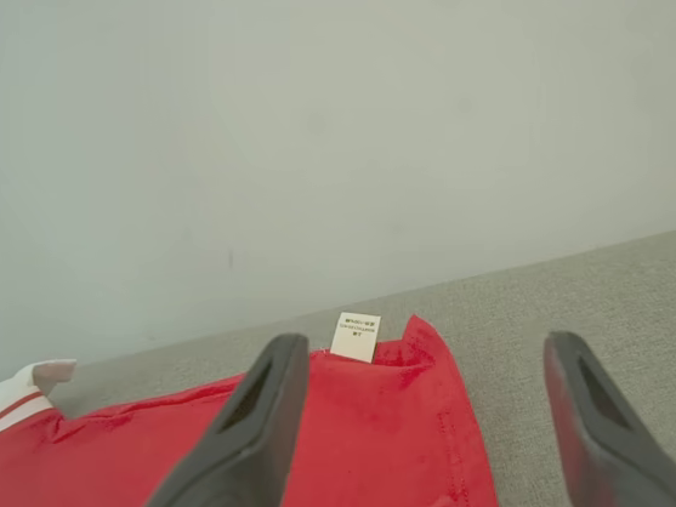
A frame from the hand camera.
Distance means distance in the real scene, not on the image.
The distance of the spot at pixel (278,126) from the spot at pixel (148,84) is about 12 centimetres.
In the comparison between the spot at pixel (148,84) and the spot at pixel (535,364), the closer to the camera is the spot at pixel (535,364).
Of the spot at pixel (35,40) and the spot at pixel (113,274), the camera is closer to the spot at pixel (35,40).
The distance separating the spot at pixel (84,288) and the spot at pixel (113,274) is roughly 4 centimetres.
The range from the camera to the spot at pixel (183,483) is 8 centimetres.
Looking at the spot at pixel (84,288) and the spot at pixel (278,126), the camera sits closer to the spot at pixel (278,126).
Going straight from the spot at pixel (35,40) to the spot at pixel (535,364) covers 51 centimetres.
